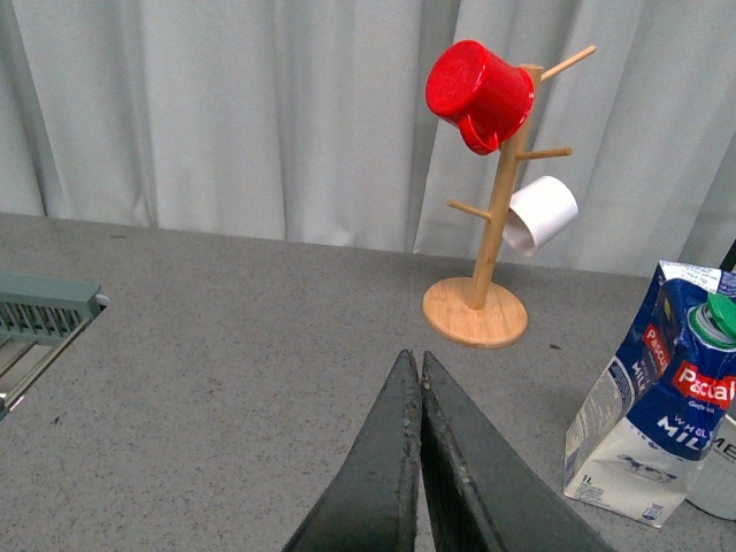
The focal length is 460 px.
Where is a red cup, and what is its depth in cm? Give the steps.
Position in the image: (478, 94)
Edge pixels: (442, 54), (517, 129)
Size in pixels = √((517 − 442)² + (129 − 54)²) = 106 px
Real size ≈ 9.3 cm
Depth = focal length × real size / size in pixels = 460 × 9.3 / 106 = 40.4 cm
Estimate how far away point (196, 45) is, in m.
0.571
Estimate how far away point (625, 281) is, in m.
0.674
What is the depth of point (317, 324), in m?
0.547
